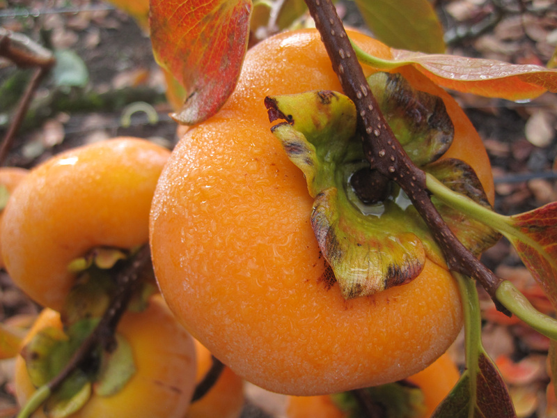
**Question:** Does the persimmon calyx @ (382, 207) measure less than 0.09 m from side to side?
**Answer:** yep

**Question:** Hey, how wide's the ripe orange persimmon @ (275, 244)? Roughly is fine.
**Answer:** 0.08 m

